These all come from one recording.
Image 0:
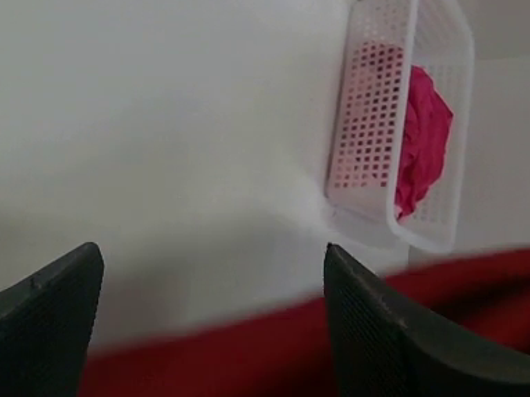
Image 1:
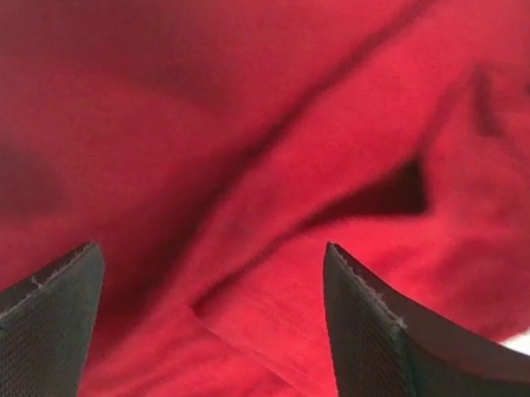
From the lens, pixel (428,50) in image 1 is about 0.192 m away.
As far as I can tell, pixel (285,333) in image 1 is 0.248 m from the camera.
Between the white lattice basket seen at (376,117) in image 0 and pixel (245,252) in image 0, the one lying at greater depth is the white lattice basket seen at (376,117) in image 0.
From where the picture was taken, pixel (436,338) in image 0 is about 0.086 m away.
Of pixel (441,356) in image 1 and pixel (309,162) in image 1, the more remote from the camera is pixel (309,162) in image 1.
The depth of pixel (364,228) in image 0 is 0.807 m.
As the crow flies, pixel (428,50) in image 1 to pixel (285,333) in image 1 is 0.135 m.
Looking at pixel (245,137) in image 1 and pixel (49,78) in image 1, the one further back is pixel (245,137) in image 1.
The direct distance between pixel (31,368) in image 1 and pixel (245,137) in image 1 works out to 0.101 m.
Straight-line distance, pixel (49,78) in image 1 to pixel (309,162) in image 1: 0.094 m.
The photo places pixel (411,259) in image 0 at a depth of 0.974 m.
